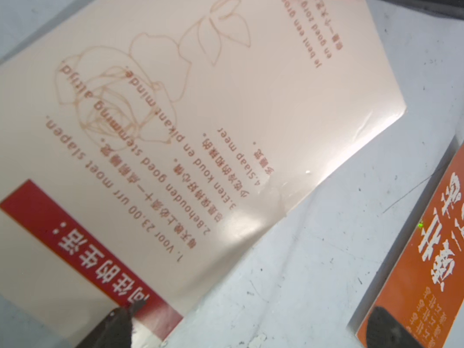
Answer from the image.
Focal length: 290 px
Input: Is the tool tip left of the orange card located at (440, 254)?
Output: yes
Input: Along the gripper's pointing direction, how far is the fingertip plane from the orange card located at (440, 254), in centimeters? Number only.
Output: 8.6
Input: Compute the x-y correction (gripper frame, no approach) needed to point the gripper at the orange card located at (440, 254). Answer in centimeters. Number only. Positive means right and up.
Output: [13.7, -5.8]
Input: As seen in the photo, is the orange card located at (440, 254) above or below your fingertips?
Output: above
